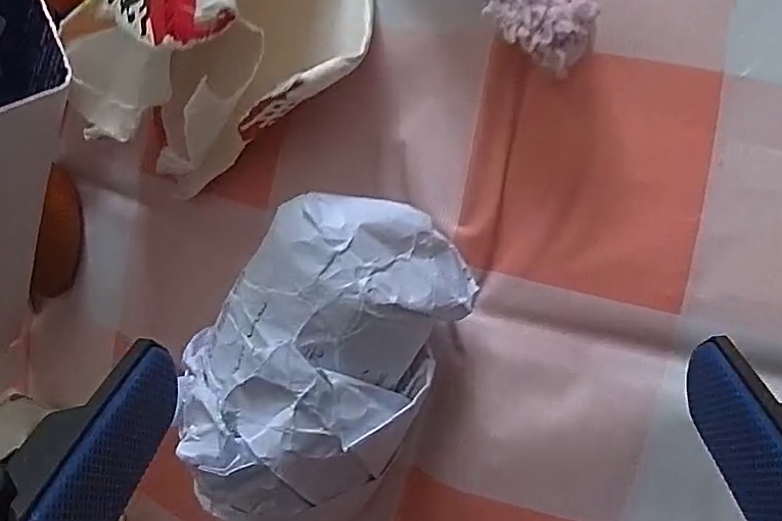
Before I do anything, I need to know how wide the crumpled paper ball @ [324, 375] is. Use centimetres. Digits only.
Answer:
4.9
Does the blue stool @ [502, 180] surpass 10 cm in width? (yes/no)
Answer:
Not in this picture
